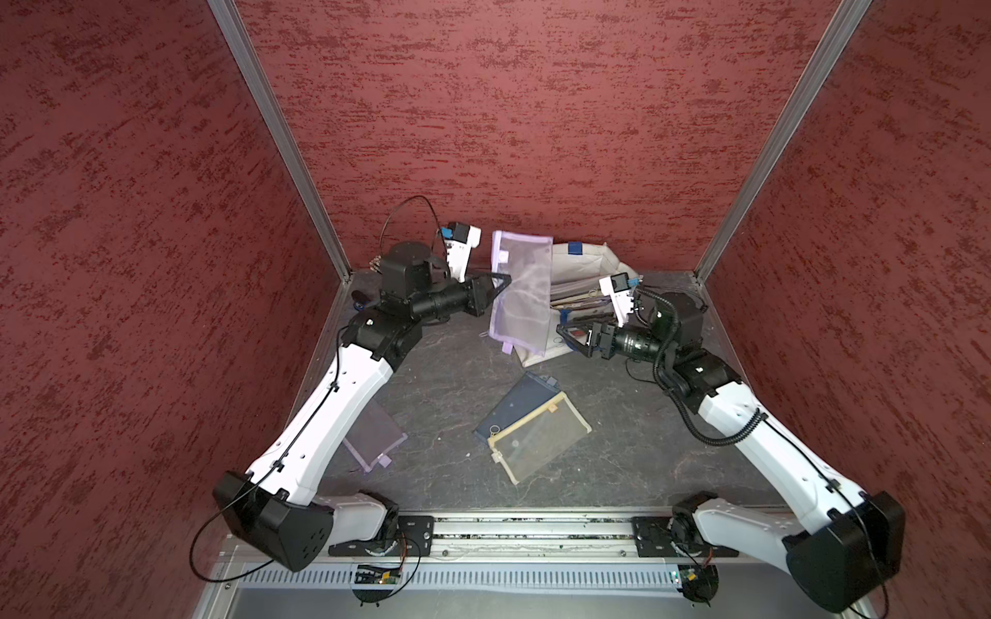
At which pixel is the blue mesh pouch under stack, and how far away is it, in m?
(531, 390), 0.961 m
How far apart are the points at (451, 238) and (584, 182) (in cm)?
56.5
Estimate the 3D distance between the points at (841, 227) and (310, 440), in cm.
100.6
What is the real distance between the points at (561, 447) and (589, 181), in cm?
68.6
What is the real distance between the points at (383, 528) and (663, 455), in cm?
61.9
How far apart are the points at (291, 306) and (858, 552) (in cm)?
113.0
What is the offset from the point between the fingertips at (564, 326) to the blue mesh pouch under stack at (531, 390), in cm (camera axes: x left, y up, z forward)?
4.6, -17.9, 25.3
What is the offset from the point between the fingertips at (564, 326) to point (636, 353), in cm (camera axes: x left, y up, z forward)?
-10.8, -4.1, -8.1
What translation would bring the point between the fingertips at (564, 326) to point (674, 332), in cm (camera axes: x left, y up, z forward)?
-13.8, -0.2, -15.9
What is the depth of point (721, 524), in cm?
59.0
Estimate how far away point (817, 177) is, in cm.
81.4
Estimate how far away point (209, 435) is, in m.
0.707
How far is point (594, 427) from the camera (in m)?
0.903
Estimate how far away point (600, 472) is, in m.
0.841
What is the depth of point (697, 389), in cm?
52.8
